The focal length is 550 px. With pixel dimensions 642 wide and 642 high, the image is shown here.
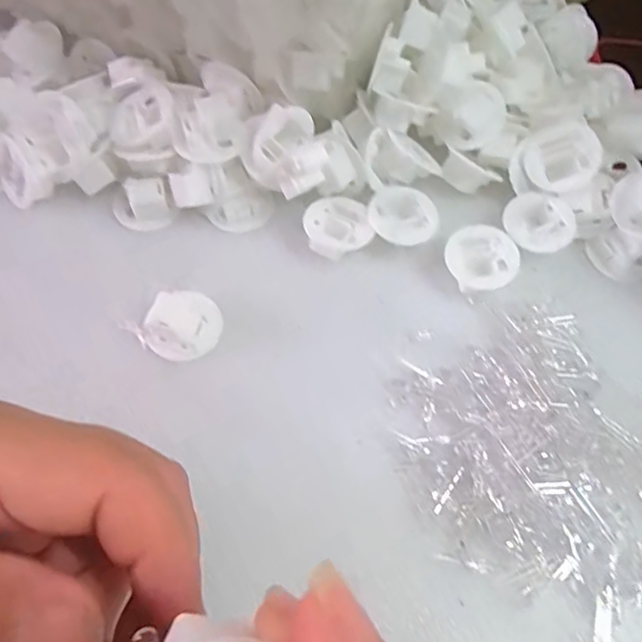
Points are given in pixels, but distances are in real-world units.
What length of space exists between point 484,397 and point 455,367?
0.02m

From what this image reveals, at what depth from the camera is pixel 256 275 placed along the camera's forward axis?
0.26 metres

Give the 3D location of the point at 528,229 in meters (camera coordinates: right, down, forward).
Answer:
(0.097, -0.043, 0.260)

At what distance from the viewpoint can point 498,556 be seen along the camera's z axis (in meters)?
0.21

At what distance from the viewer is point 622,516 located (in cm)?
21.7

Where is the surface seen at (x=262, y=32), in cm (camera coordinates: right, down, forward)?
(-2.5, -12.3, 23.7)

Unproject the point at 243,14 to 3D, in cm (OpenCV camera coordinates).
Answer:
(-3.2, -12.8, 23.1)

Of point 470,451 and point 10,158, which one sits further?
point 10,158

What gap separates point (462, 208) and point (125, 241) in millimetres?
164

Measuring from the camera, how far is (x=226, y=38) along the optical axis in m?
0.25

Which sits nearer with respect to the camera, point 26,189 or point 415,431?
point 415,431

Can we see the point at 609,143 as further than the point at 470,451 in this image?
Yes

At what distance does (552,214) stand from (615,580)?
0.16m

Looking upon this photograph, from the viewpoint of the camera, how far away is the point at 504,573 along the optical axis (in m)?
0.21

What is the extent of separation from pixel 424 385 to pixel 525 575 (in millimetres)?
80

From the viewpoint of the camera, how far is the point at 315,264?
261 millimetres

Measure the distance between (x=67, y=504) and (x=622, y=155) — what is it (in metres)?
0.28

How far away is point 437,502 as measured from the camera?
215mm

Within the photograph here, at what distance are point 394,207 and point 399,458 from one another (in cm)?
11.6

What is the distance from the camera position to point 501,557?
20.7 cm

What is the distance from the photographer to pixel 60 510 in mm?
114
